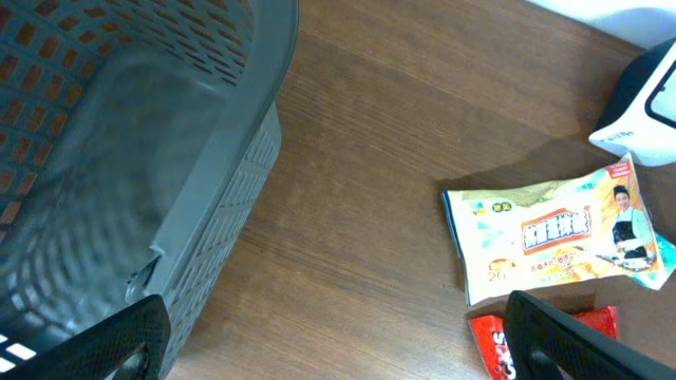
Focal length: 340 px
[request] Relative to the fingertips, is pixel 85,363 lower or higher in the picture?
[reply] lower
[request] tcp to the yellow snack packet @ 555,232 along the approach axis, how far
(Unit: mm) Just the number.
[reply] 255
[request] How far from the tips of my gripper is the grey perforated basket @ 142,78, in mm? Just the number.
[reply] 420
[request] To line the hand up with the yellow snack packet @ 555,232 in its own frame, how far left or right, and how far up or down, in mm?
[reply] right: 244 and down: 140
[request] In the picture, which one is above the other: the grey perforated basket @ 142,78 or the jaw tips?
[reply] the grey perforated basket @ 142,78
